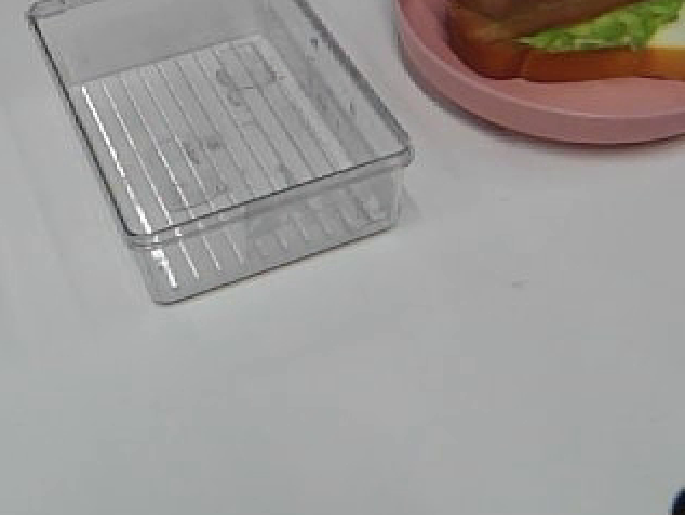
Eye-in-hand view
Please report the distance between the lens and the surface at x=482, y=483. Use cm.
41.0 centimeters
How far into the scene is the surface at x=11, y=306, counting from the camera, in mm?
474 millimeters
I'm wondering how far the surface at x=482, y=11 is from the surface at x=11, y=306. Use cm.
28.2 centimeters
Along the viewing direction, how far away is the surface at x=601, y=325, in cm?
46.3 centimeters
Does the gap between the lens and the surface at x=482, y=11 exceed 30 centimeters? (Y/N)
Y
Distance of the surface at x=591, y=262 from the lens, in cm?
48.8 centimeters
